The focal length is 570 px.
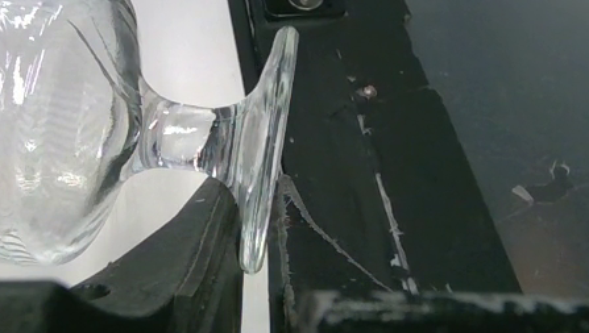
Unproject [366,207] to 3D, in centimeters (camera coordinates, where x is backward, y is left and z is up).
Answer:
(-38.7, -4.8, -2.7)

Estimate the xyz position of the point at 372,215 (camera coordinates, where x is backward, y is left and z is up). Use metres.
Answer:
(-0.385, -0.051, -0.032)

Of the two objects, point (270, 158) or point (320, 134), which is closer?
point (270, 158)

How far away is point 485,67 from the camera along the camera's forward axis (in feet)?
1.543

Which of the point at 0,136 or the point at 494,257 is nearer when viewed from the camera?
the point at 0,136

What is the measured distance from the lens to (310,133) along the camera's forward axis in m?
0.412

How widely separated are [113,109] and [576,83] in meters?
0.454

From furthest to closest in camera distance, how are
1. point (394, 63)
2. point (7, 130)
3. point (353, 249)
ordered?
point (394, 63), point (353, 249), point (7, 130)

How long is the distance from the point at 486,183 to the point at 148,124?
33.3 centimetres

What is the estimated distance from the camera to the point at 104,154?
0.382ft

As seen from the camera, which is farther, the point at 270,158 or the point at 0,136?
the point at 270,158

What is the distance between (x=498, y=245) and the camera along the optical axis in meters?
0.386

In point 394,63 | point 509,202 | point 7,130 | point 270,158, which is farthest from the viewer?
point 394,63

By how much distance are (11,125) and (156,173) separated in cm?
28.3

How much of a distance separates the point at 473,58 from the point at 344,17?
0.112m

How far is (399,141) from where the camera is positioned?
41.8 centimetres

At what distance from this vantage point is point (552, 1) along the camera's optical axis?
0.527 metres

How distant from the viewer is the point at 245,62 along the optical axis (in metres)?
0.443

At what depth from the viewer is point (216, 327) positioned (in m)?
0.071

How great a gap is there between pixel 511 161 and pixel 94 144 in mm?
369

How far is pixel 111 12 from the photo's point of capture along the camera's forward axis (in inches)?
4.32

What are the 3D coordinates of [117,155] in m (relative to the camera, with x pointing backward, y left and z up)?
(-0.119, 0.037, 0.002)

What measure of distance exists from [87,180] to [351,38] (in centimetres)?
37.7
